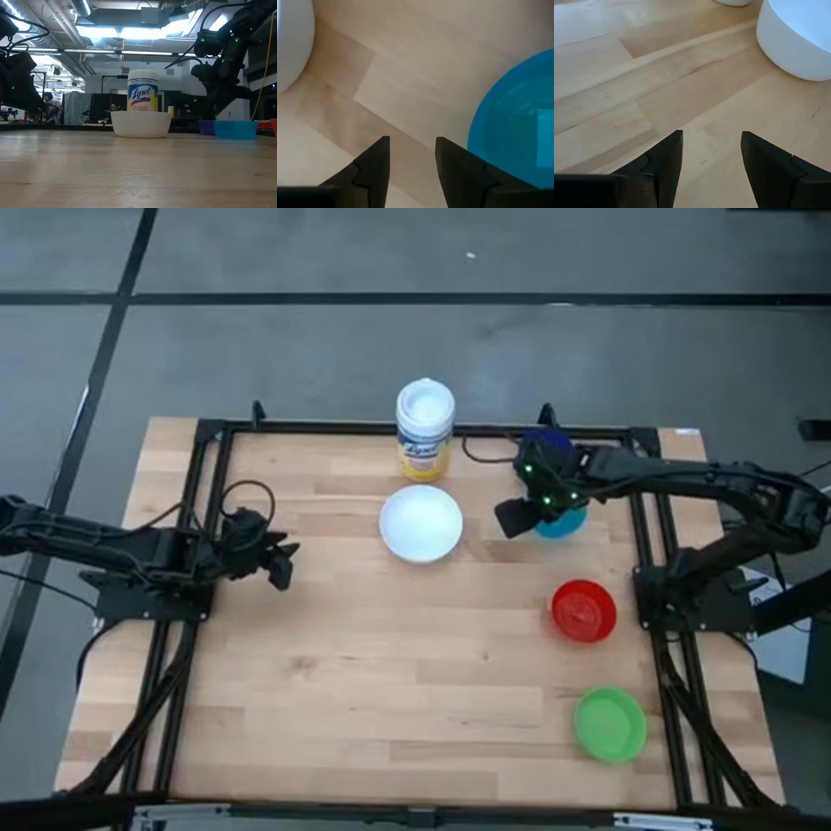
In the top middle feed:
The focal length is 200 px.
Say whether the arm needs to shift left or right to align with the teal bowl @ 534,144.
Right
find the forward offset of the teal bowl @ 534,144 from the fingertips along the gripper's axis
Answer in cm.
~3.9 centimeters
